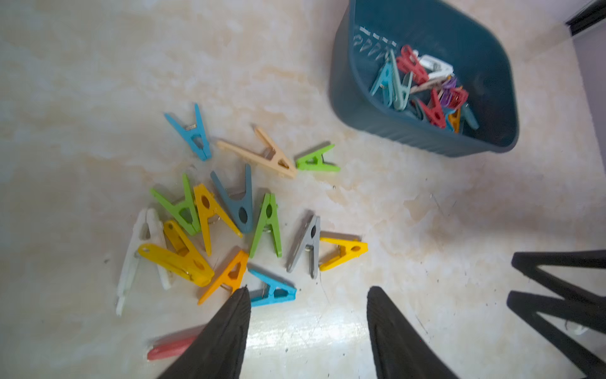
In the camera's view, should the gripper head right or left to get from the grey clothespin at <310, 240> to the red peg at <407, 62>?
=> Right.
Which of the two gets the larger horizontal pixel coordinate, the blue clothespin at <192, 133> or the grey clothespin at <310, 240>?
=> The grey clothespin.
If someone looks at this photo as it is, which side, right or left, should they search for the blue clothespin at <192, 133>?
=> Left.
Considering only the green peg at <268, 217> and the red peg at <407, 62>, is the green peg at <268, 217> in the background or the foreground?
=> The foreground.
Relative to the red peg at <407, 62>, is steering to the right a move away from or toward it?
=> Toward.
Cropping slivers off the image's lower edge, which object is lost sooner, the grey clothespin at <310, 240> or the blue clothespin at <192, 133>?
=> The grey clothespin.
